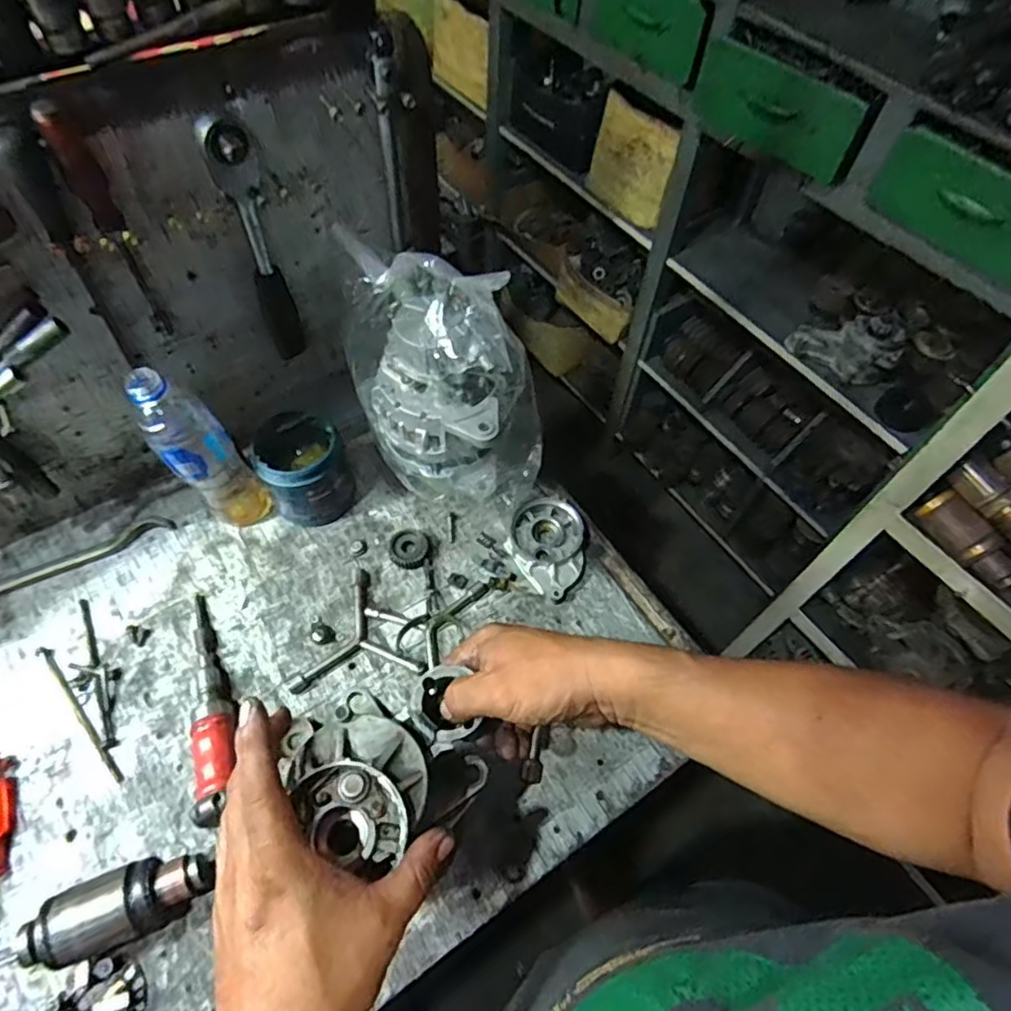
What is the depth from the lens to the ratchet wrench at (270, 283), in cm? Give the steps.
Edge pixels: (218, 114), (294, 358)
Physical size across the view ~ 23.9 cm
Apparent size = sqrt((294 - 218)**2 + (358 - 114)**2) = 256 px
Focal length ~ 620 px
Depth = focal length * physical size / apparent size = 620 * 23.9 / 256 = 57.9 cm
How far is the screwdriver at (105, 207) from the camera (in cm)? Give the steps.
Edge pixels: (41, 99), (171, 333)
Physical size across the view ~ 21.5 cm
Apparent size = sqrt((171 - 41)**2 + (333 - 99)**2) = 268 px
Depth = focal length * physical size / apparent size = 620 * 21.5 / 268 = 49.7 cm
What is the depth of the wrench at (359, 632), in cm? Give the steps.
Edge pixels: (301, 673), (422, 672)
Physical size across the view ~ 12.2 cm
Apparent size = sqrt((422 - 301)**2 + (673 - 672)**2) = 121 px
Depth = focal length * physical size / apparent size = 620 * 12.2 / 121 = 62.5 cm
